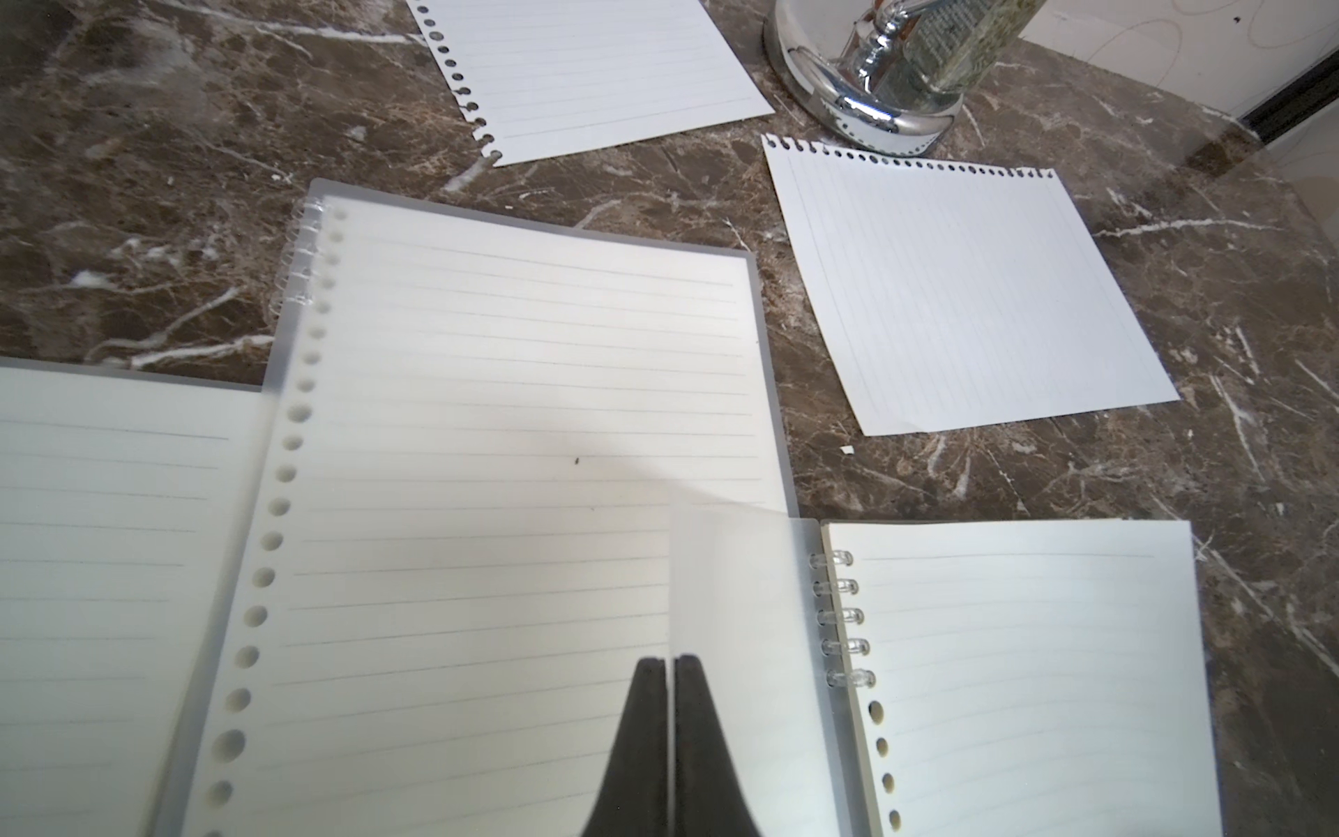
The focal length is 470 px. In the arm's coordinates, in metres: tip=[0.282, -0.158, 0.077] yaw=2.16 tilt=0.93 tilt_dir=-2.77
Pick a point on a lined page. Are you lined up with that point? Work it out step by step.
Lined page: pixel (569, 77)
Going straight down, the gripper lands at: (608, 669)
Offset right in the image ≈ -0.035 m
Offset up in the image ≈ 0.266 m
Image right, in the arm's axes = (cos(yaw), sin(yaw)) = (cos(2.16), sin(2.16)) = (-0.556, 0.831)
Image up, in the arm's axes = (-sin(yaw), cos(yaw)) = (-0.831, -0.556)
Move = offset right * image right + offset up * image up = -0.035 * (-0.556, 0.831) + 0.266 * (-0.831, -0.556) = (-0.202, -0.177) m
Target = tip + move = (0.282, -0.158) + (-0.202, -0.177) = (0.080, -0.335) m
Distance to move = sqrt((-0.202)^2 + (-0.177)^2) = 0.269 m
Lined up (within 0.02 m)? 0.269 >= 0.02, so no
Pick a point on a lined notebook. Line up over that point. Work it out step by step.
Lined notebook: pixel (127, 478)
Going straight down, the gripper lands at: (608, 669)
Offset right in the image ≈ -0.144 m
Offset up in the image ≈ 0.048 m
Image right, in the arm's axes = (cos(yaw), sin(yaw)) = (cos(2.16), sin(2.16)) = (-0.556, 0.831)
Image up, in the arm's axes = (-sin(yaw), cos(yaw)) = (-0.831, -0.556)
Move = offset right * image right + offset up * image up = -0.144 * (-0.556, 0.831) + 0.048 * (-0.831, -0.556) = (0.040, -0.146) m
Target = tip + move = (0.282, -0.158) + (0.040, -0.146) = (0.322, -0.304) m
Distance to move = sqrt(0.040^2 + (-0.146)^2) = 0.151 m
Already lined up (within 0.02 m)? 0.151 >= 0.02, so no
